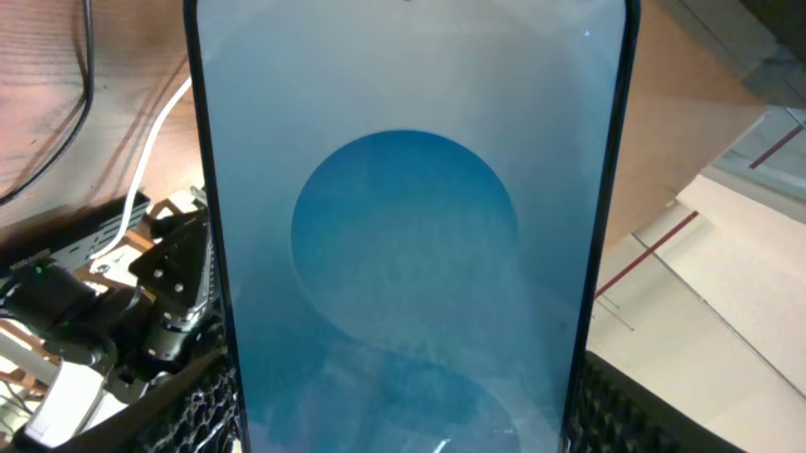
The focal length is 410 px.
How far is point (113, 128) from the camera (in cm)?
45.4
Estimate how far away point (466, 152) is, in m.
0.075
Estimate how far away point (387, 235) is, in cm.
7.9
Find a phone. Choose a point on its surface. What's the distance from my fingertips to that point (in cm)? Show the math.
Where the fingertips would meet: at (402, 371), depth ≈ 9.5 cm
Phone: at (409, 118), depth ≈ 7.3 cm
Ahead = object depth - fingertip depth = 7.3 - 9.5 = -2.2 cm
Right of the fingertips ≈ 0.2 cm
Down from the fingertips ≈ -5.3 cm
Distance = sqrt(ahead^2 + right^2 + down^2) = sqrt((-2.2)^2 + 0.2^2 + (-5.3)^2) = 5.7 cm
